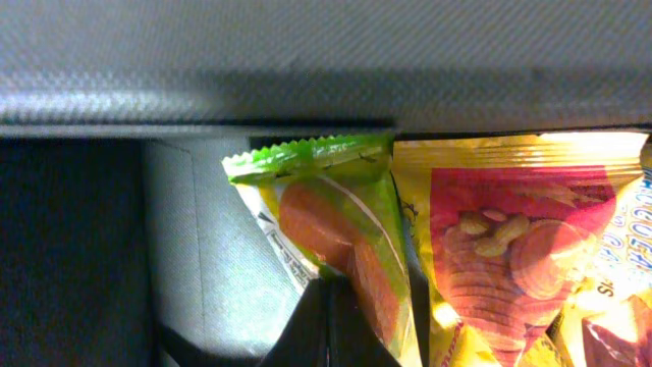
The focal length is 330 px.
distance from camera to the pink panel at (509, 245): 8.5 centimeters
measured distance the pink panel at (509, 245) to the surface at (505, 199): 1.3 centimeters
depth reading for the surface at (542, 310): 8.1 centimeters
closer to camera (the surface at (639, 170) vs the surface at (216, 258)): The surface at (639, 170)
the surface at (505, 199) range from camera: 9.0 centimeters
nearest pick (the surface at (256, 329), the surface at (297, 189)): The surface at (297, 189)
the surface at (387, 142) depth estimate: 10.6 centimeters
